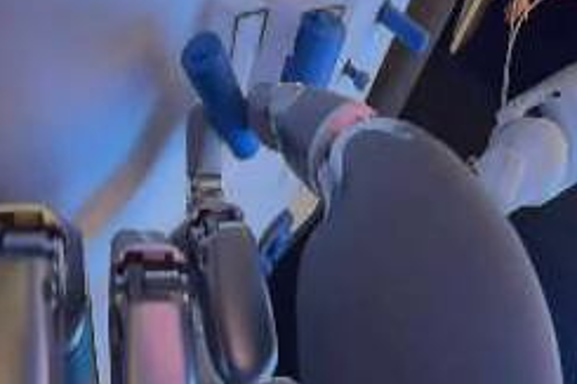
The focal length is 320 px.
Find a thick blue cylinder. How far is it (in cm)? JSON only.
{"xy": [319, 41], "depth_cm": 13.2}
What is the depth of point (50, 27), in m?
0.07
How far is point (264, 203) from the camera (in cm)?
28.6
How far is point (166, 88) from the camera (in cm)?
12.0
